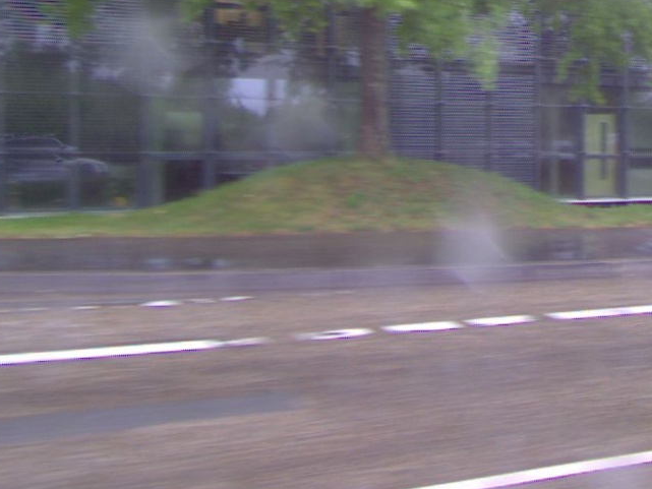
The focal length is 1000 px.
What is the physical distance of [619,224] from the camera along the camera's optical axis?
13322 mm

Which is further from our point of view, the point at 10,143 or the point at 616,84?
the point at 616,84

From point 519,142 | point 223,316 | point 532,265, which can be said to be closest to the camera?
point 223,316

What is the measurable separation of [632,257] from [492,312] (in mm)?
3350

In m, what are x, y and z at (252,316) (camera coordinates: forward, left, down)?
(8.16, 0.52, 0.52)

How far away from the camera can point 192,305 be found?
8.76 metres

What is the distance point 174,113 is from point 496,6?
10.6 m

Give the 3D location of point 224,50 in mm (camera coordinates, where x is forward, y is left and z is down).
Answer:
(22415, 2121, -4028)

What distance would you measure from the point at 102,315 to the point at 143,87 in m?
14.6

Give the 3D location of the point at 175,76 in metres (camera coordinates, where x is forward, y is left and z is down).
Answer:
(23.85, 3.29, -3.69)

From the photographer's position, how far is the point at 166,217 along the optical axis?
1397 centimetres

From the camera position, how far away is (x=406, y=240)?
1433cm

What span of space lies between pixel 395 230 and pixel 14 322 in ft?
23.6

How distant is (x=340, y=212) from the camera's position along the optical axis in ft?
45.7

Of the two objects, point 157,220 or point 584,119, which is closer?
point 157,220

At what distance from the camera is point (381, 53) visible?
15.5 m

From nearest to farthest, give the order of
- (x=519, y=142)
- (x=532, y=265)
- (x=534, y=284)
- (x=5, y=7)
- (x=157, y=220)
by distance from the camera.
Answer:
1. (x=534, y=284)
2. (x=532, y=265)
3. (x=157, y=220)
4. (x=5, y=7)
5. (x=519, y=142)

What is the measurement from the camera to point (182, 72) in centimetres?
2228

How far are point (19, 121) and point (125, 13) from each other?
9.46 feet

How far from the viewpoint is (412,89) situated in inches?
930

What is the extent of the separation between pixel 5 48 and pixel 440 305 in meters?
15.4

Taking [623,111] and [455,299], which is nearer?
[455,299]

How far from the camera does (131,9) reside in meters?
21.8
